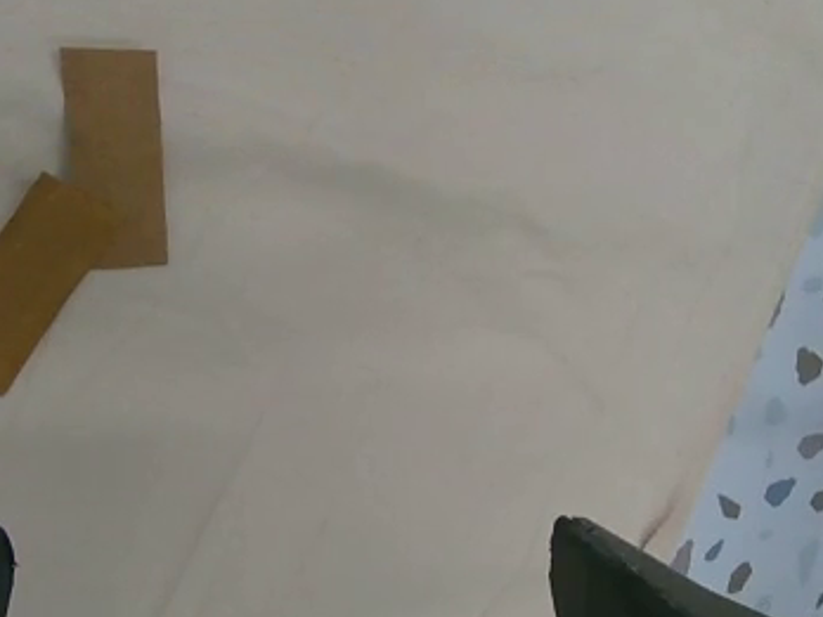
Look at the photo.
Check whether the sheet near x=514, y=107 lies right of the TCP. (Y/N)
Y
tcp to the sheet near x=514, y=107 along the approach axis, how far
Looks like 7.1in.
